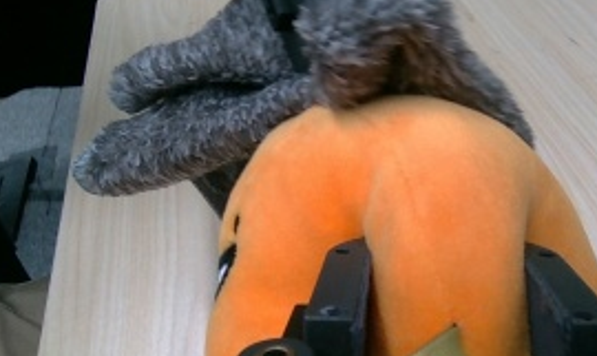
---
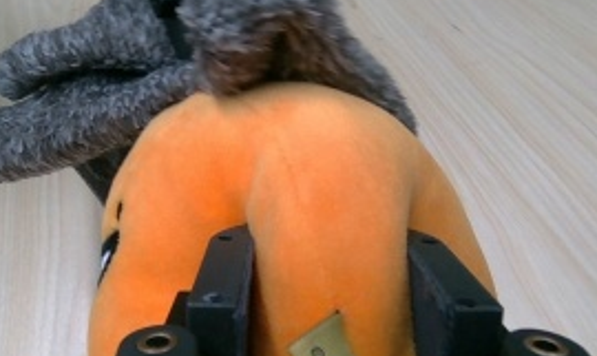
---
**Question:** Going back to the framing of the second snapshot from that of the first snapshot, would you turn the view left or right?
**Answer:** right

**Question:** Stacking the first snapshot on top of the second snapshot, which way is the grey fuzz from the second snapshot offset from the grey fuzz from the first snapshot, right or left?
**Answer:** left

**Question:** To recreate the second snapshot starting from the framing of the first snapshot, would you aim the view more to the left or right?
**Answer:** right

